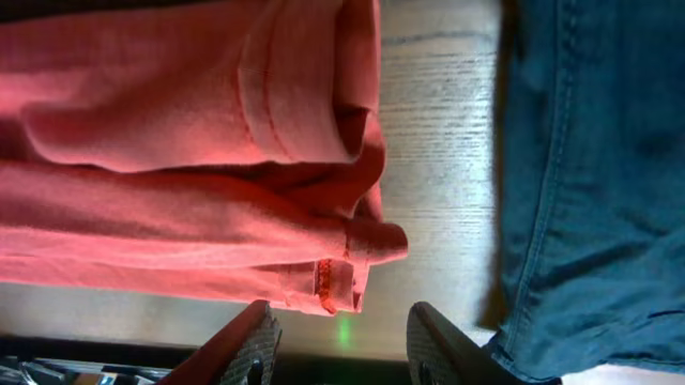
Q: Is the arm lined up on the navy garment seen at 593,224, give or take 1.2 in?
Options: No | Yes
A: No
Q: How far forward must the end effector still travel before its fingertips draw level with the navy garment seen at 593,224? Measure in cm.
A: 1.0 cm.
